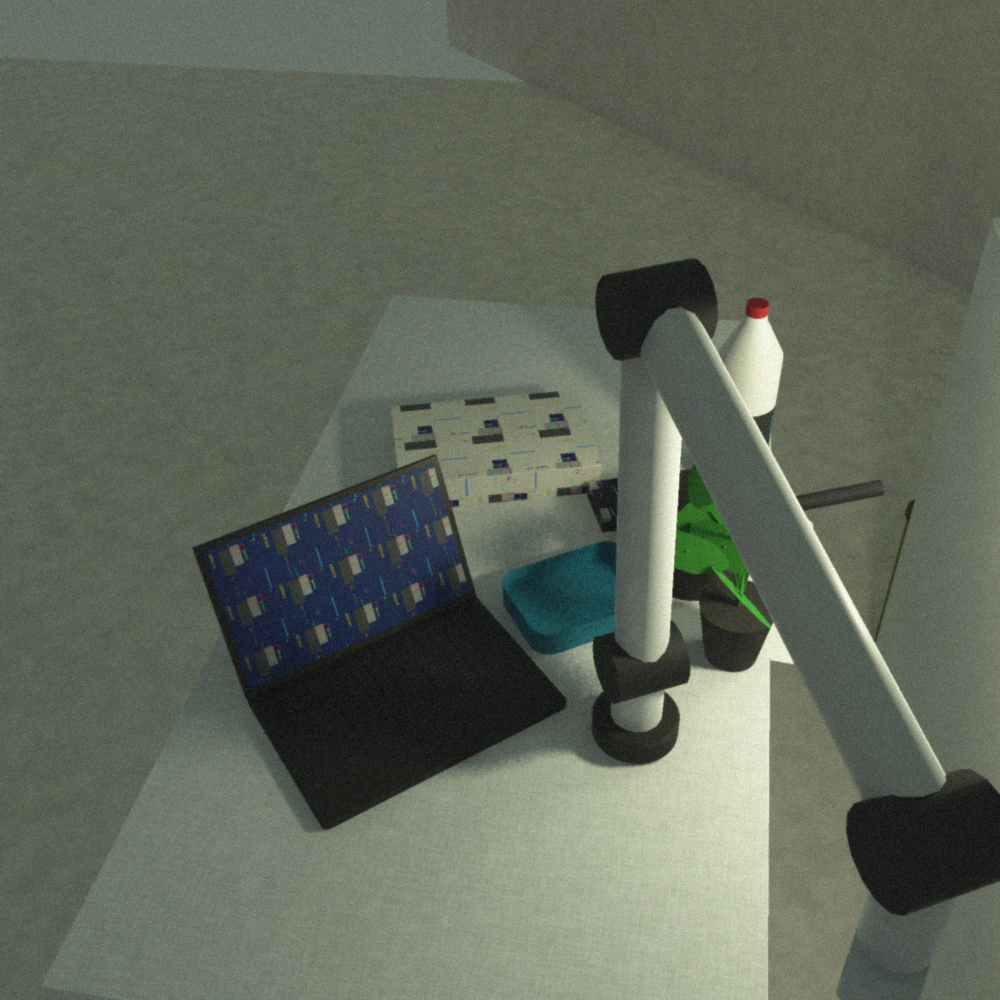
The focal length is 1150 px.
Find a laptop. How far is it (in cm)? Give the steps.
Position in the image: (369, 641)
Endpoints: (305, 504), (442, 770)
Size in pixels = √((442 - 305)² + (770 - 504)²) = 299 px
True size ≈ 36.6 cm
Depth = focal length · true size / size in pixels = 1150 · 36.6 / 299 = 140.8 cm
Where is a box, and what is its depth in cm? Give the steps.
Position in the image: (501, 446)
Endpoints: (396, 459), (592, 441)
Size in pixels = √((592 - 396)² + (459 - 441)²) = 197 px
True size ≈ 29.9 cm
Depth = focal length · true size / size in pixels = 1150 · 29.9 / 197 = 174.5 cm
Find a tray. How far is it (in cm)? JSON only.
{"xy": [564, 598], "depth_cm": 156.0}
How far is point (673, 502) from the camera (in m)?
1.155
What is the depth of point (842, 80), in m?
4.151
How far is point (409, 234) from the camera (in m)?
4.472
